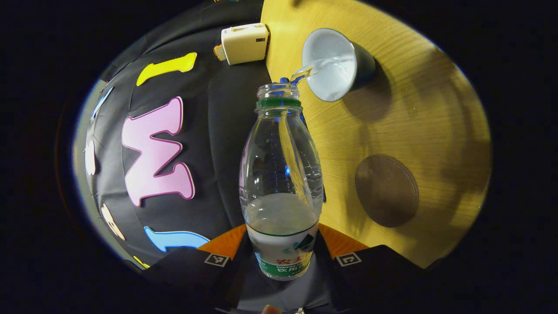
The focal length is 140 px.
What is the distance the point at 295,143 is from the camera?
0.082m

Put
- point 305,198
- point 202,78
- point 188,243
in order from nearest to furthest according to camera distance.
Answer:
point 305,198 < point 188,243 < point 202,78

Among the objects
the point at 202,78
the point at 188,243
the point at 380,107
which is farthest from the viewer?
the point at 202,78

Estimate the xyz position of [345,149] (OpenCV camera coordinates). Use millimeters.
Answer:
(110, -19, 211)

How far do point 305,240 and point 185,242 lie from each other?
0.454 meters

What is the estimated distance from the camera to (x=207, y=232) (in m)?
0.334

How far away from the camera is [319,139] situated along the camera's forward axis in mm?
286

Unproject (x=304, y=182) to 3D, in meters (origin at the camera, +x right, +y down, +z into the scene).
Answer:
(0.015, 0.016, 0.083)

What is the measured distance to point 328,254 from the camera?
0.071m

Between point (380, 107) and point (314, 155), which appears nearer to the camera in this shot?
point (314, 155)

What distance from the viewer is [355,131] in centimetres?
17.7

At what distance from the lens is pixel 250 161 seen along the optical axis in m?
0.083

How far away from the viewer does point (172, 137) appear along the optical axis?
13.14 inches

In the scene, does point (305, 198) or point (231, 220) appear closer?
point (305, 198)

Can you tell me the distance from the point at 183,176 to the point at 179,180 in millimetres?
21

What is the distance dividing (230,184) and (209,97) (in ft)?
1.072

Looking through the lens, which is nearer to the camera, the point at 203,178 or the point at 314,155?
the point at 314,155

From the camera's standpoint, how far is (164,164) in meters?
0.319

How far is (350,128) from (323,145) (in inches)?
3.80

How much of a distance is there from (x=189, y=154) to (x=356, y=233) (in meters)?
0.490

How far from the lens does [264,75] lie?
0.450m

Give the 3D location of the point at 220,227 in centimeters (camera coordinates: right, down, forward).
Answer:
(-17.7, 23.7, 35.2)

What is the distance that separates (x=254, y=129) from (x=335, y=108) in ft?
0.576
